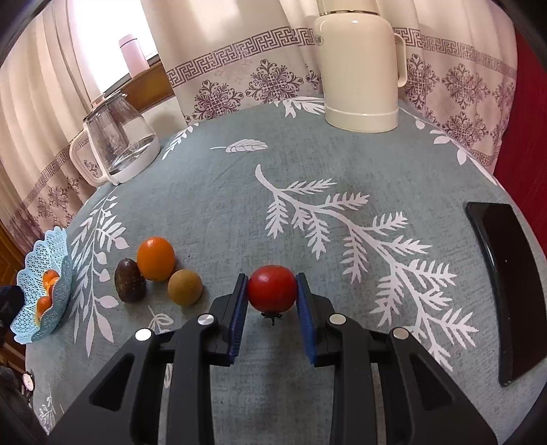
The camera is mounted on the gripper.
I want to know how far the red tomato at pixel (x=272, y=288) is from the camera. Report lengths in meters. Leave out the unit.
0.105
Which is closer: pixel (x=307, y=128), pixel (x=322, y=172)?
pixel (x=322, y=172)
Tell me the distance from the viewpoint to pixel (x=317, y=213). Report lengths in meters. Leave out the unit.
0.176
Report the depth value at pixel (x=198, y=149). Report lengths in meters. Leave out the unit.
0.342
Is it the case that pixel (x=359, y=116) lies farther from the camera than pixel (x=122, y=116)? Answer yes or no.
no
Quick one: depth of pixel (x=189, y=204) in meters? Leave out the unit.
0.235
